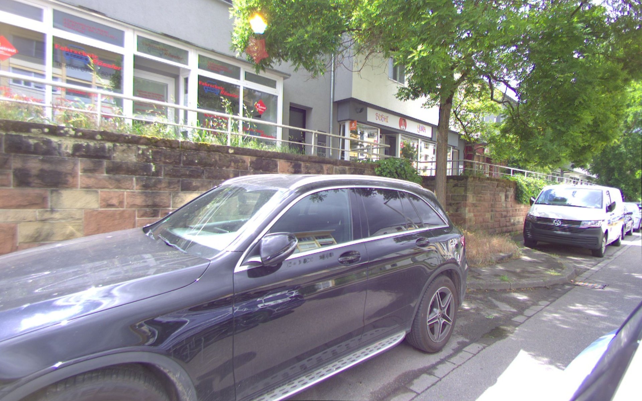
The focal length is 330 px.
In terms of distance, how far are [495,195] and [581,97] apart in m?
5.74

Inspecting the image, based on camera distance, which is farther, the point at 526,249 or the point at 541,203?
the point at 541,203

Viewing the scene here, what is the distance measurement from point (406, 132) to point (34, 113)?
1301 cm

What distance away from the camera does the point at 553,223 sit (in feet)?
30.3

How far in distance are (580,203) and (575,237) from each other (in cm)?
117

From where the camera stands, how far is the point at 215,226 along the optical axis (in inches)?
126

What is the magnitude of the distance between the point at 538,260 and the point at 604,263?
218 centimetres

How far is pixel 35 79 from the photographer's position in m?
3.33

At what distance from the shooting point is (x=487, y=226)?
9.56 meters

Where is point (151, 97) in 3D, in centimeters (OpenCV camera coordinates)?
(-202, -117, 405)

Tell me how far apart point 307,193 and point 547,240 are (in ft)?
32.4

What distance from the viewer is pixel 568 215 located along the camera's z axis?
29.7 feet

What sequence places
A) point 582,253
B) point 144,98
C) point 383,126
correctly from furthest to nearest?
point 383,126, point 582,253, point 144,98

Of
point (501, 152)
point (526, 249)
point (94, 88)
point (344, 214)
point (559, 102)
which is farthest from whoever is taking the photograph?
point (501, 152)

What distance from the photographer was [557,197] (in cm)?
1079

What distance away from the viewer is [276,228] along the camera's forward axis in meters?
3.59

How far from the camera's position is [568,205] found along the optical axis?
937 centimetres

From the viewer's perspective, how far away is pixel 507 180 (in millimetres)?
11148

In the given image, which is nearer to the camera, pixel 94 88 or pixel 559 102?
pixel 94 88

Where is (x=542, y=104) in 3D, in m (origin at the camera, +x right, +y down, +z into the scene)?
(3.80, -1.50, 5.58)

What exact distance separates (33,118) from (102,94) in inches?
26.8

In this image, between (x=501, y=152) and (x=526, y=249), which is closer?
(x=526, y=249)

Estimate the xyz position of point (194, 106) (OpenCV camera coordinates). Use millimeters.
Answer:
(-1607, -1137, 4353)
